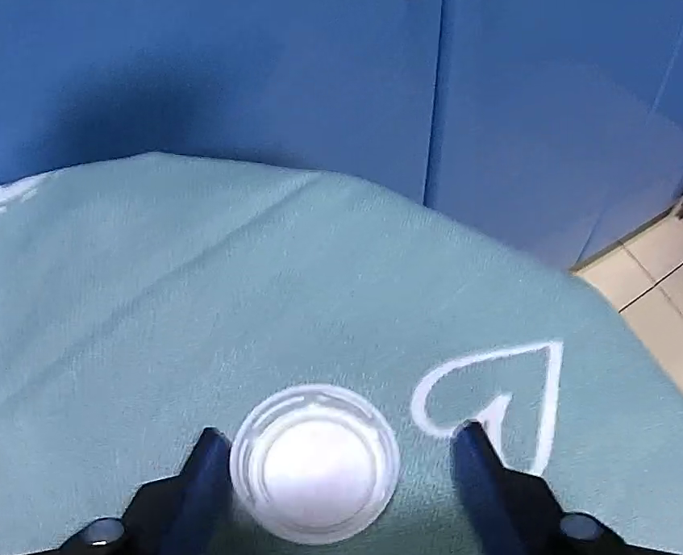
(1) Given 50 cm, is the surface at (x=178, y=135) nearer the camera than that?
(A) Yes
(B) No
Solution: (A) Yes
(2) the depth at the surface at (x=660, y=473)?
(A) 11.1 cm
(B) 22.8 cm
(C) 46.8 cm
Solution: (A) 11.1 cm
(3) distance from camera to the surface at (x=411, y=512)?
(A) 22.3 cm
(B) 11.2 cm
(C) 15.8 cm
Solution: (B) 11.2 cm
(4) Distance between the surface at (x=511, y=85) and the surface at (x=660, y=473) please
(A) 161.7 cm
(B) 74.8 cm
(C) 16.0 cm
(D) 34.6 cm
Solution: (D) 34.6 cm
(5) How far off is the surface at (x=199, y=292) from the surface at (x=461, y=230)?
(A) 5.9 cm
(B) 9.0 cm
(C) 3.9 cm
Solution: (B) 9.0 cm
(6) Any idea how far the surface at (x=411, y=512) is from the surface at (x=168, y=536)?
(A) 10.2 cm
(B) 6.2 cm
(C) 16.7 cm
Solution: (B) 6.2 cm
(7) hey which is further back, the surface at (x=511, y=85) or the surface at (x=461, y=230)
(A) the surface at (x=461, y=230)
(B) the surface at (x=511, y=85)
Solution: (B) the surface at (x=511, y=85)
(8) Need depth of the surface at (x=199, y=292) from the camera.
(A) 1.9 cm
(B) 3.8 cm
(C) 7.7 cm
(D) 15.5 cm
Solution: (D) 15.5 cm
